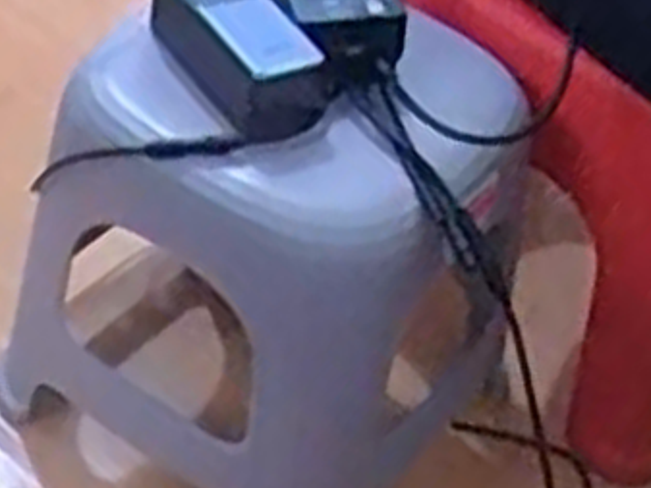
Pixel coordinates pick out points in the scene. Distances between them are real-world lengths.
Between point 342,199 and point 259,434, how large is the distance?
0.18 meters

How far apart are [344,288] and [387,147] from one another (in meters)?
0.09

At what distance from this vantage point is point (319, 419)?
0.95 meters

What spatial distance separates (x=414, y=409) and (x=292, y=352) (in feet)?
0.92

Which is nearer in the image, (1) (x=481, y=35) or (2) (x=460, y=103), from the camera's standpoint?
(2) (x=460, y=103)

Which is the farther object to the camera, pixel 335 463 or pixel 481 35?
pixel 481 35

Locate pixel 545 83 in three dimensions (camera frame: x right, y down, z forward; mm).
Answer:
(152, -111, 1028)

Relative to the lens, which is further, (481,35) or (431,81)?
(481,35)

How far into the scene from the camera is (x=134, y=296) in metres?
1.24

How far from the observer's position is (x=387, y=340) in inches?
36.32

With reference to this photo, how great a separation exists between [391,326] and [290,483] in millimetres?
136

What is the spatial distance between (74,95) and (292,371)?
0.734 ft

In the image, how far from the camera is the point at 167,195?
0.89m

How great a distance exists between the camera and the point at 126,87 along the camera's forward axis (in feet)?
2.99

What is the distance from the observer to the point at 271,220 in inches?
34.97

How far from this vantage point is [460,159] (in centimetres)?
89.6

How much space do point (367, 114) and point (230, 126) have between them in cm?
8.5

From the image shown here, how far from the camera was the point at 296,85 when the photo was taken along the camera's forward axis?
900 mm

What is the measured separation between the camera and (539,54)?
1.03 meters

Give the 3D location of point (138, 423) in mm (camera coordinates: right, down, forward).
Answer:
(-132, 126, 1031)

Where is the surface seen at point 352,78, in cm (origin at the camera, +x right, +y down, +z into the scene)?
(1.7, -10.2, 91.1)
